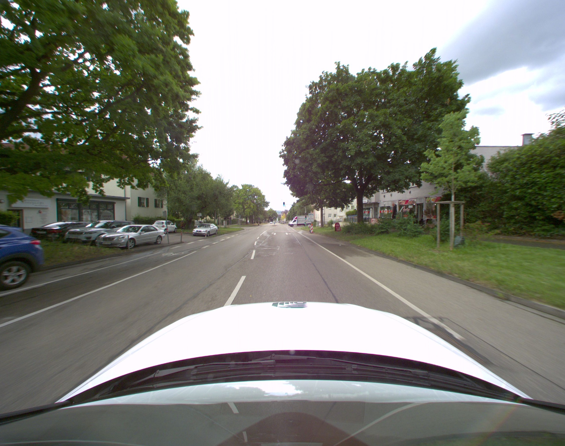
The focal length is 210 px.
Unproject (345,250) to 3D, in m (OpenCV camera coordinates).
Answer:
(3.21, 1.57, 11.56)

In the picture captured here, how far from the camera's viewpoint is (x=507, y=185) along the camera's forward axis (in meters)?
10.2

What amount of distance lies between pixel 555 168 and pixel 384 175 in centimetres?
734

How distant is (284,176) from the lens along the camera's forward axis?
59.2 feet

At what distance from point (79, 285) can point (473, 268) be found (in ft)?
33.6

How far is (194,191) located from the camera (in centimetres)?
2693

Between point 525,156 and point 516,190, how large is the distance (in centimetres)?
149

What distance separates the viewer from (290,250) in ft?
40.4

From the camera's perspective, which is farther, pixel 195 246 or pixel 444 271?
pixel 195 246

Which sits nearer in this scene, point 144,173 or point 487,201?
point 487,201

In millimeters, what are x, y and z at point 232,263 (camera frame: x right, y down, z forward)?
(-2118, 1616, 8323)

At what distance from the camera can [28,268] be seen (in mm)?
5594

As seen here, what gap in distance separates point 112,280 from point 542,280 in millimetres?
10070

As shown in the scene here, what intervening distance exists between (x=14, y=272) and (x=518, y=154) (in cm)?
1868

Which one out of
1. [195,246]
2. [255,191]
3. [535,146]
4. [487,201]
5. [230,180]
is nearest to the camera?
[535,146]

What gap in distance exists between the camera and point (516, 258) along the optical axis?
578 cm

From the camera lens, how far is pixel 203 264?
8.10 metres

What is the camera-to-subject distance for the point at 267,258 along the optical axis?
31.3 feet

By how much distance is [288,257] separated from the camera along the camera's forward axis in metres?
9.50

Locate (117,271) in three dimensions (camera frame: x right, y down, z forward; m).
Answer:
(-5.73, 1.67, 7.15)

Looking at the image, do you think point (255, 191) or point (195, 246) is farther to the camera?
point (255, 191)

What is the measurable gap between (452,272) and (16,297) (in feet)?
34.1

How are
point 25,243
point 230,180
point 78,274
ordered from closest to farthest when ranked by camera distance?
point 25,243 → point 78,274 → point 230,180
